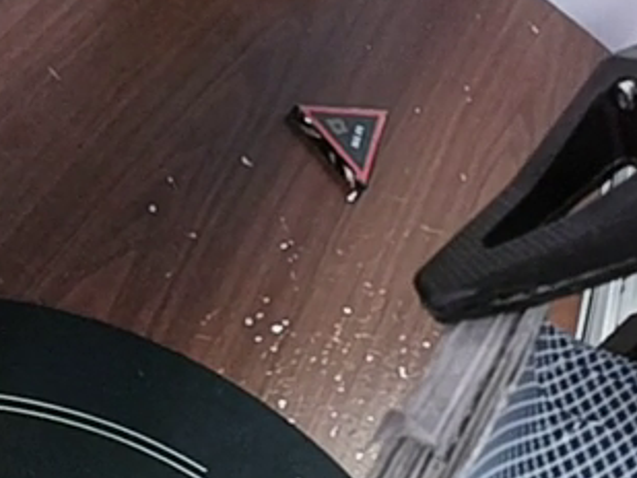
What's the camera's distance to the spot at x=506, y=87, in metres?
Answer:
0.54
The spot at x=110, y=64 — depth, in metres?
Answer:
0.39
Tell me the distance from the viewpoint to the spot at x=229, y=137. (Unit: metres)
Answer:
0.40
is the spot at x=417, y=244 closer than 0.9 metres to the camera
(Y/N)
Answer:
Y
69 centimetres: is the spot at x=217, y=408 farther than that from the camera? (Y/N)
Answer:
N
